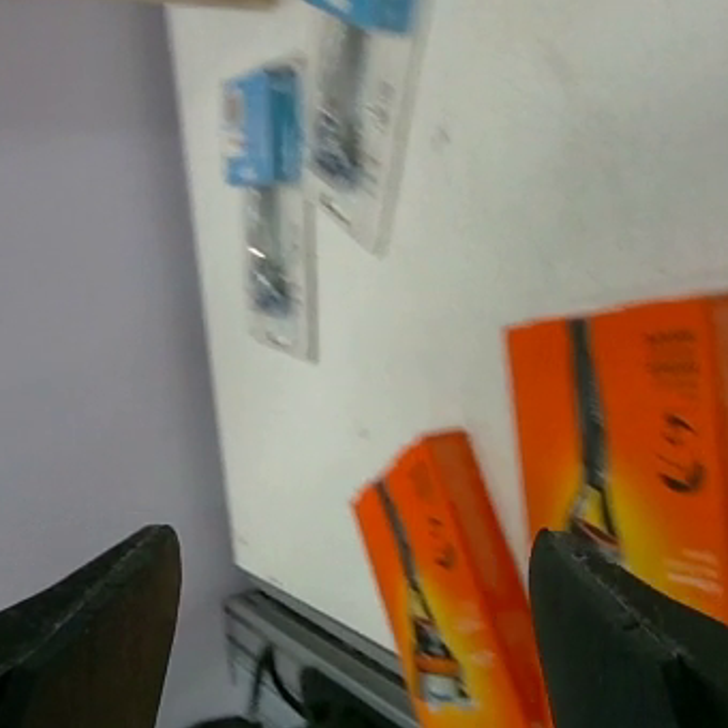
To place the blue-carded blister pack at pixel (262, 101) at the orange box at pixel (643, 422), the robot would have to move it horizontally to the right in the image.
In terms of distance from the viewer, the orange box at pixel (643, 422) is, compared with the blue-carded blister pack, closer.
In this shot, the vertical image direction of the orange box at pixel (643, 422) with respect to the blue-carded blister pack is down.
